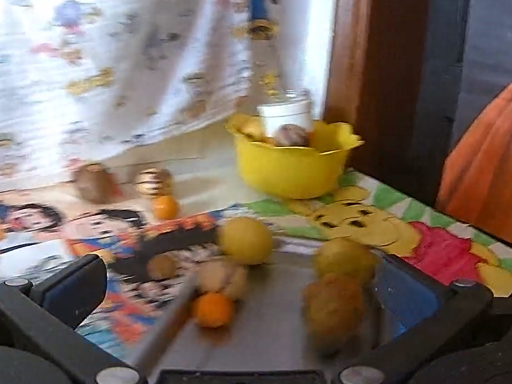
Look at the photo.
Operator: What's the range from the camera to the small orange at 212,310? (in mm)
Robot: 349
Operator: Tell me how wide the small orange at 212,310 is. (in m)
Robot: 0.037
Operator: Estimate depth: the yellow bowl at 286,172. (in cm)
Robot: 59.7
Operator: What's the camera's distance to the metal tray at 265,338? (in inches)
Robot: 13.7
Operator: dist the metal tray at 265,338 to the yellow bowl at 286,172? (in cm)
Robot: 29.0
